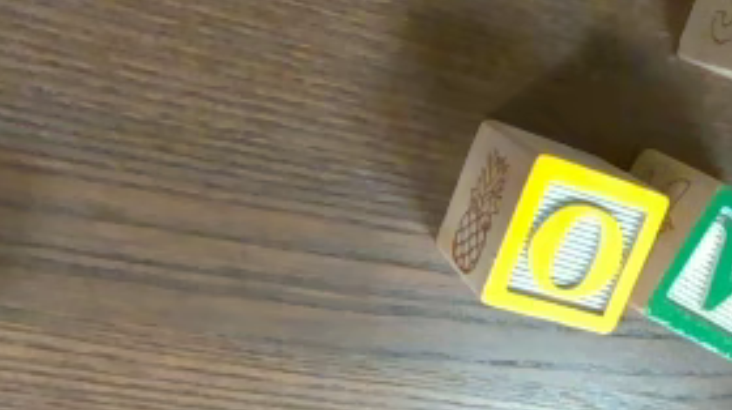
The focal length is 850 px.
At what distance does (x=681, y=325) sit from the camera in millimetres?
166

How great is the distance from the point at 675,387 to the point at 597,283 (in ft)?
0.223

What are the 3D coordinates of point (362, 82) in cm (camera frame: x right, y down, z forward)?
(0.0, -2.4, 17.0)

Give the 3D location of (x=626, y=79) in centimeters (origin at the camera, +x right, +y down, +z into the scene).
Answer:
(5.7, -2.7, 18.1)

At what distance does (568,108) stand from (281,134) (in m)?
0.061

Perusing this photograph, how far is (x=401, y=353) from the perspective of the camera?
0.624 ft

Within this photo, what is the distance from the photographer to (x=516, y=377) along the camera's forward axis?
19.8cm

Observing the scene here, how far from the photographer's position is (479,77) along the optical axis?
174 millimetres

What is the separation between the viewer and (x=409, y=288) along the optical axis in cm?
18.6

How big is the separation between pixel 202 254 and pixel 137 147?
0.082ft

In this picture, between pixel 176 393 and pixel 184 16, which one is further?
pixel 176 393

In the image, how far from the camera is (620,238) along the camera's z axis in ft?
0.516

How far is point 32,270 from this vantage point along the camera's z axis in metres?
0.169

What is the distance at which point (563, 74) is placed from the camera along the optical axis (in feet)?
0.583

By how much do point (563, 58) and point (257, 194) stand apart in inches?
2.73

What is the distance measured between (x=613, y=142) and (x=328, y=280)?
0.069 m

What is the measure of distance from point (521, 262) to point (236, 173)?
59 millimetres

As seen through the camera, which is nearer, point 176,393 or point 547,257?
point 547,257

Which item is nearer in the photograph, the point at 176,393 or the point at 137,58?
the point at 137,58

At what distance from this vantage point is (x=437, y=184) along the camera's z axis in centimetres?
17.9

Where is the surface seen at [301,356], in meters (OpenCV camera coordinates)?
(-0.013, 0.033, 0.186)
